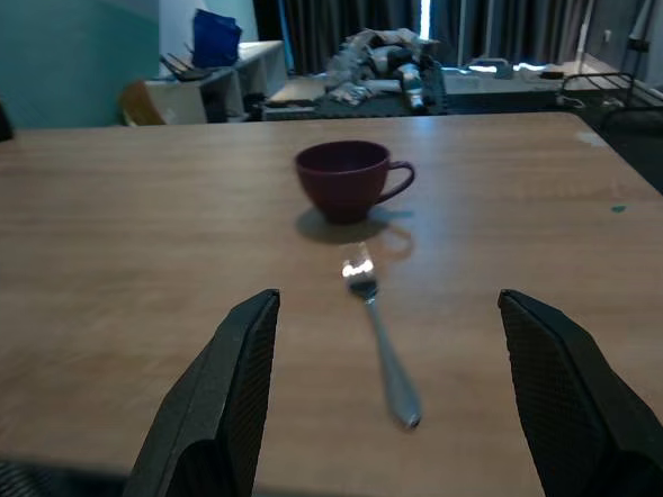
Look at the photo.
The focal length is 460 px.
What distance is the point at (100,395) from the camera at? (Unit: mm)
289 millimeters.

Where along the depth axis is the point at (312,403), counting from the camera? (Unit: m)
0.266 meters.

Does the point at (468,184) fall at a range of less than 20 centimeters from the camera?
No.

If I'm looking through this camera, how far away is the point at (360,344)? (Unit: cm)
30.3 centimeters.

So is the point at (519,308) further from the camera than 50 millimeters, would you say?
Yes.

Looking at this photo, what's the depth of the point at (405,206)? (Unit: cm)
47.2 centimeters.

